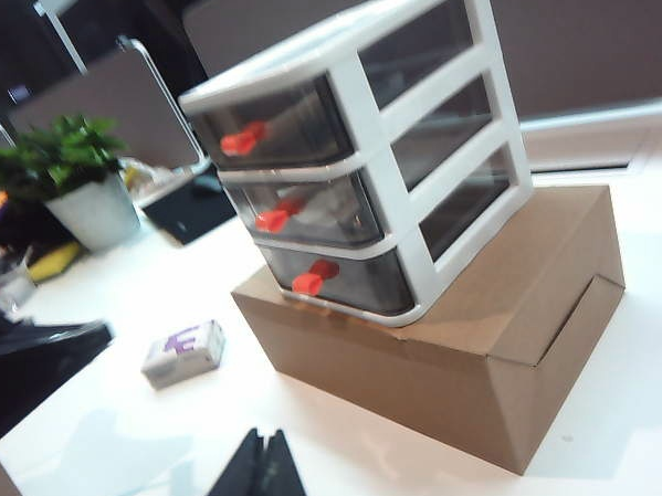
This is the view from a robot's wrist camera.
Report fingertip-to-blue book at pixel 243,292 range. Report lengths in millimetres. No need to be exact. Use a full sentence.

I can't tell, because I don't see any blue book.

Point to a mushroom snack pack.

The camera can't see the mushroom snack pack from here.

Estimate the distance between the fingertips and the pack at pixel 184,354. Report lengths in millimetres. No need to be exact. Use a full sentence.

Measured at the fingertips, my distance to the pack at pixel 184,354 is 420 mm.

